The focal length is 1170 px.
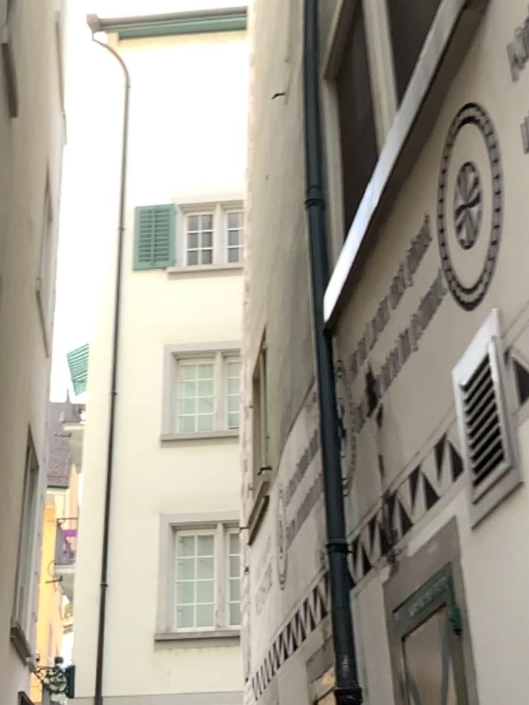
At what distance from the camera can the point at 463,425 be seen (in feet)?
12.9

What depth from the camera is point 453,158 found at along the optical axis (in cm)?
407

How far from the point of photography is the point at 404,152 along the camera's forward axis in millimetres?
4760

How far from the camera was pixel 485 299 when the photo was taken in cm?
377

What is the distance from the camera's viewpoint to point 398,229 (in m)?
4.89

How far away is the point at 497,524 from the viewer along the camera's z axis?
3712mm

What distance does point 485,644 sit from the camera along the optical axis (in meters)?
3.81

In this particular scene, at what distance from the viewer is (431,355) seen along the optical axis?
14.5ft
